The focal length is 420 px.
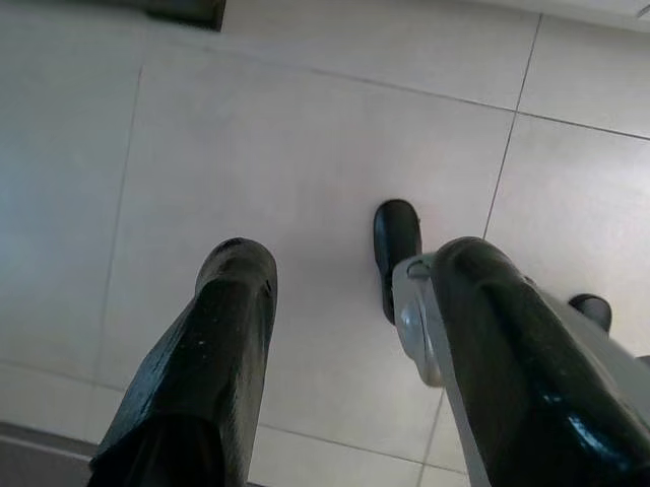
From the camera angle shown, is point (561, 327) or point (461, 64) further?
point (461, 64)

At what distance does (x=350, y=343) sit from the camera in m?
0.652

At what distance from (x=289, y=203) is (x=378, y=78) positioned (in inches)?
8.95

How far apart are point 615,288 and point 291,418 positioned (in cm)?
53.4

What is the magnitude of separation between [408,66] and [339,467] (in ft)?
2.104

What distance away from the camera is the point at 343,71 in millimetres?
615

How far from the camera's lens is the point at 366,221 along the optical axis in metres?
0.628

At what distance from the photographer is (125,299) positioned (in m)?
0.674

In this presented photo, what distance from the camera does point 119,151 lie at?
2.139 feet

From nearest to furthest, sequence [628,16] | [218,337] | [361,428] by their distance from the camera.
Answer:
[218,337]
[628,16]
[361,428]

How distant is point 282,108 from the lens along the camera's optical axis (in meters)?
0.624

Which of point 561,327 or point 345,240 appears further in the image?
point 345,240

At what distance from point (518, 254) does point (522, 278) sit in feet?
1.932

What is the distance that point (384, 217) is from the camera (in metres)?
0.600

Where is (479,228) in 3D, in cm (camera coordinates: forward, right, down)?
(61.4, 22.5, -2.0)

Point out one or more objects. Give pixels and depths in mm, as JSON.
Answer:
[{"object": "tiled floor", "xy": [254, 153], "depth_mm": 631}]

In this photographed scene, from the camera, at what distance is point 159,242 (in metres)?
0.657

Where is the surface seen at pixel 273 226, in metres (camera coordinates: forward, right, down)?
(0.638, -0.084, -0.024)
